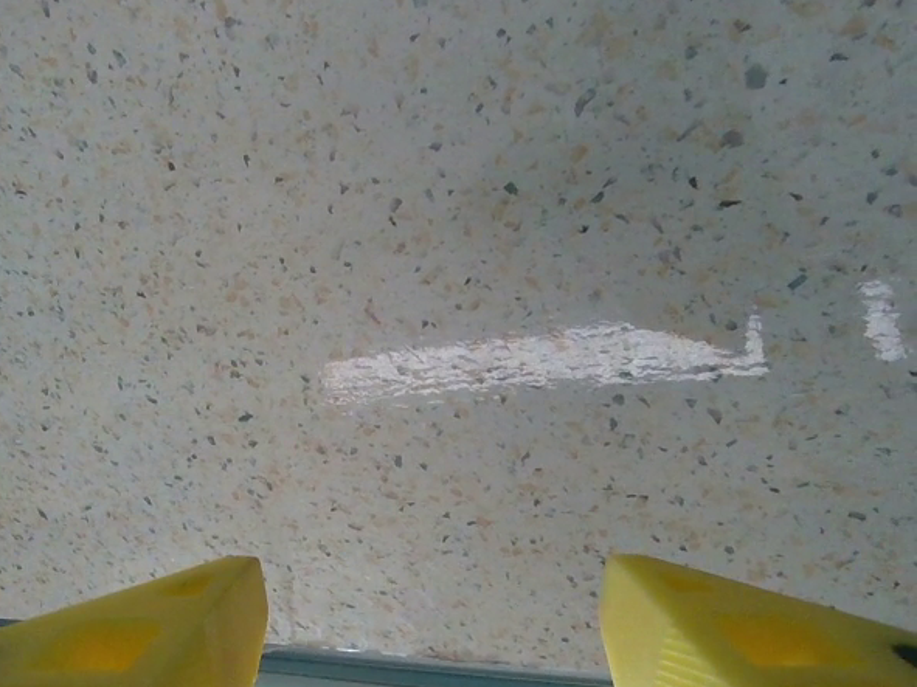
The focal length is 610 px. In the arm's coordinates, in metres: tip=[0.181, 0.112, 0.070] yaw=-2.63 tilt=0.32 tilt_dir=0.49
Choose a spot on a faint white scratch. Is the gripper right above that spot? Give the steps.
Faint white scratch: pixel (877, 292)
Spot straight below the gripper: (513, 394)
Gap right in the image ≈ 0.067 m
Gap up in the image ≈ 0.034 m
Image right, in the arm's axes = (cos(yaw), sin(yaw)) = (cos(-2.63), sin(-2.63)) = (-0.872, -0.490)
Image up, in the arm's axes = (-sin(yaw), cos(yaw)) = (0.490, -0.872)
Move = gap right × image right + gap up × image up = 0.067 × (-0.872, -0.490) + 0.034 × (0.490, -0.872) = (-0.042, -0.062) m
Target = tip + move = (0.181, 0.112) + (-0.042, -0.062) = (0.139, 0.050) m
Distance to move = √((-0.042)² + (-0.062)²) = 0.075 m
Lined up (within 0.02 m)? 0.075 ≥ 0.02, so no
